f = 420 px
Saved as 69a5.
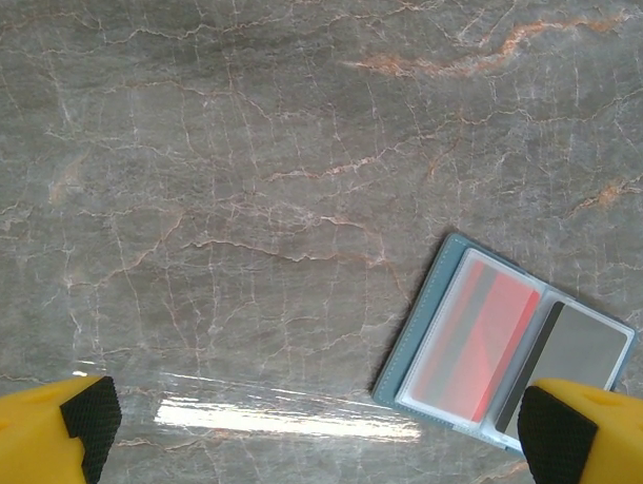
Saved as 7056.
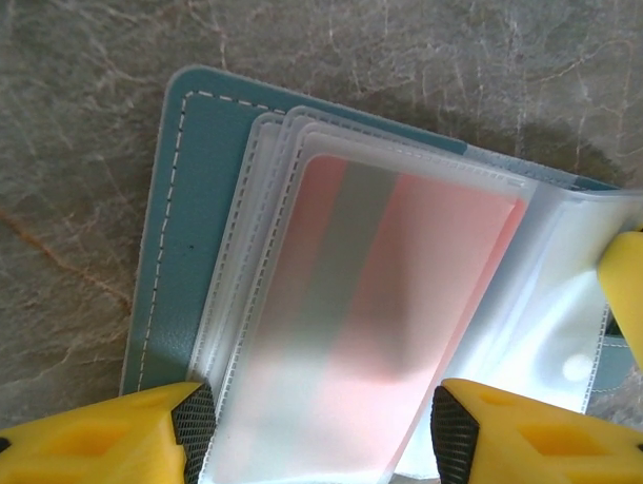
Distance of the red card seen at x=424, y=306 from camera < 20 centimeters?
Yes.
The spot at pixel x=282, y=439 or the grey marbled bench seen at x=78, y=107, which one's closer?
grey marbled bench seen at x=78, y=107
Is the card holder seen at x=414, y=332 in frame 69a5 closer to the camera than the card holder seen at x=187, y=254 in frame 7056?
No.
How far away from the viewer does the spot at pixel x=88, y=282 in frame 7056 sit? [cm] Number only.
7.5
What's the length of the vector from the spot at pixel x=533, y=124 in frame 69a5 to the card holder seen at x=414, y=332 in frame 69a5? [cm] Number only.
13.9
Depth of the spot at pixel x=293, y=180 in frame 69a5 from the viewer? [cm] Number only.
20.9
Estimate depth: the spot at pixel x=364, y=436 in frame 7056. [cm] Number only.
11.0
